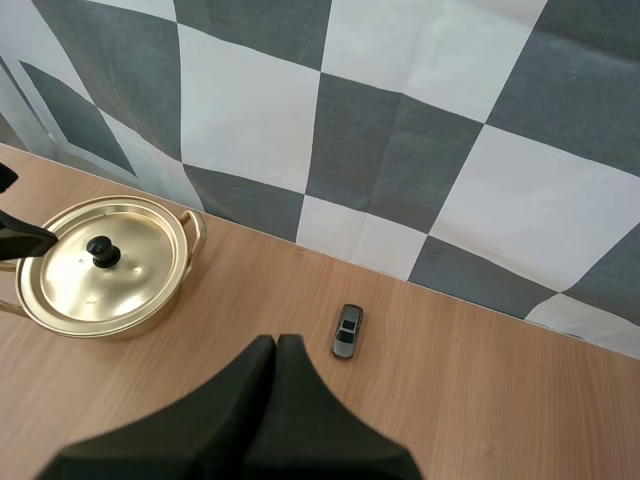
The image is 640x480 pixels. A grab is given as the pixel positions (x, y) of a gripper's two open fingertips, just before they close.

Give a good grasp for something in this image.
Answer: [[327, 327], [365, 339]]

